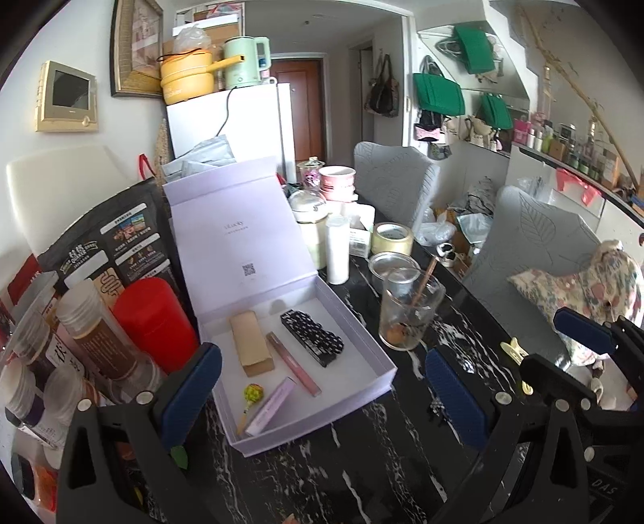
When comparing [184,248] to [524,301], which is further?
[524,301]

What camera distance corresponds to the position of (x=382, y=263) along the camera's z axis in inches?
19.28

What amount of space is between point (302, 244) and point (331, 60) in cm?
367.2

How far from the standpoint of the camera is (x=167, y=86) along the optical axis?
607mm

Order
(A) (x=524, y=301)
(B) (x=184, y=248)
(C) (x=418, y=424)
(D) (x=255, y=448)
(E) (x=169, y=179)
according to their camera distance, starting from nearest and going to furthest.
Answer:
1. (D) (x=255, y=448)
2. (C) (x=418, y=424)
3. (B) (x=184, y=248)
4. (A) (x=524, y=301)
5. (E) (x=169, y=179)

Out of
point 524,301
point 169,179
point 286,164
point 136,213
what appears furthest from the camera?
point 286,164

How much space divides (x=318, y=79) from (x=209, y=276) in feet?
12.882

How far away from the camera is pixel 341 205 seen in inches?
21.96

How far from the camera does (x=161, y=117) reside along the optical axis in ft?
2.572

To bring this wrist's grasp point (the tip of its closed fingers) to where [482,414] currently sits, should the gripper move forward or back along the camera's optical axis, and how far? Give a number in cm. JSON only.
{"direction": "back", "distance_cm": 7.3}

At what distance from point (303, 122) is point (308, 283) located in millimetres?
3737

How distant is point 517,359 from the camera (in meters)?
0.306

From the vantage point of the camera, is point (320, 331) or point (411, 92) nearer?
point (320, 331)

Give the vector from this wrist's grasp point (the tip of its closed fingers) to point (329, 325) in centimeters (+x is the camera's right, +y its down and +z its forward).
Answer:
(1.4, 5.3, 28.2)

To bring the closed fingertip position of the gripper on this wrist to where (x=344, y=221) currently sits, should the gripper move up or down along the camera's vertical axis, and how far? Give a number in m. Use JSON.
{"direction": "up", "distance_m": 0.128}

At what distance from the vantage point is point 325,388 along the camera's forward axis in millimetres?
321

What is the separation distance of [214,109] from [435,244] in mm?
1712

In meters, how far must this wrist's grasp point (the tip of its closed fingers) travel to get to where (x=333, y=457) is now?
0.222

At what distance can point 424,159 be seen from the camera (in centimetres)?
65.7

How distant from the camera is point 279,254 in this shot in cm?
42.4

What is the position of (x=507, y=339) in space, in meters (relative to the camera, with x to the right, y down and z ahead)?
(0.349, 0.125, 0.352)

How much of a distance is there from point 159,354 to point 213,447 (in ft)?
0.468

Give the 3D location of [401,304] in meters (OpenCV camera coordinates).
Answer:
(0.102, 0.040, 0.301)

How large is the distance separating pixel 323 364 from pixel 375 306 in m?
0.160

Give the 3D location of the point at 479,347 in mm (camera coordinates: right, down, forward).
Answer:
(274, 128, 350)

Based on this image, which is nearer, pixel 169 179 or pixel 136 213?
pixel 136 213

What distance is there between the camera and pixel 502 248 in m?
0.511
